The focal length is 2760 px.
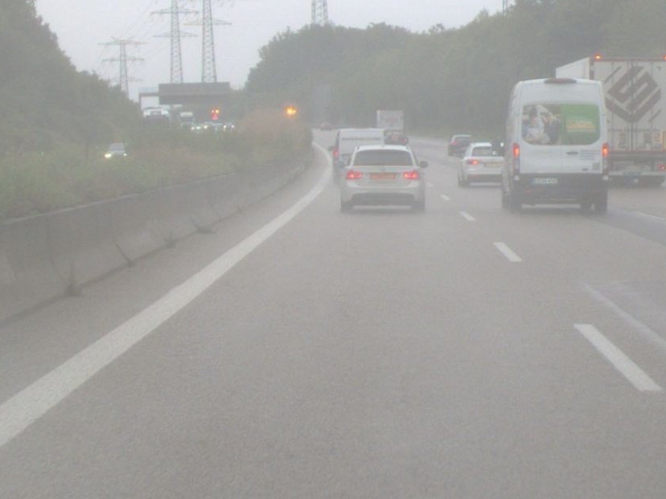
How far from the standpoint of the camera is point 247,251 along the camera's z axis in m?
36.8

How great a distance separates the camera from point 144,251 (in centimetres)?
3252

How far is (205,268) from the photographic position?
31.8 m

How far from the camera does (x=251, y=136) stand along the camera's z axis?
62651 mm

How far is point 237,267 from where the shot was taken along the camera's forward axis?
32671 millimetres

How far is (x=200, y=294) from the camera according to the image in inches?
1066
